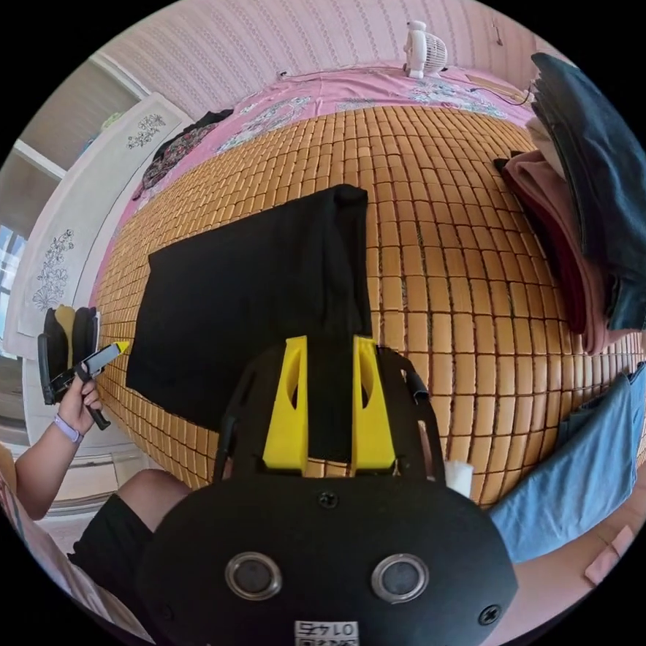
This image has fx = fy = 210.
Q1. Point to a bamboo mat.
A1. 445,258

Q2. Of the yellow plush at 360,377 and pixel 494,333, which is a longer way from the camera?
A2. not in frame

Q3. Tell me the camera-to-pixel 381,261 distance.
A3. 212mm

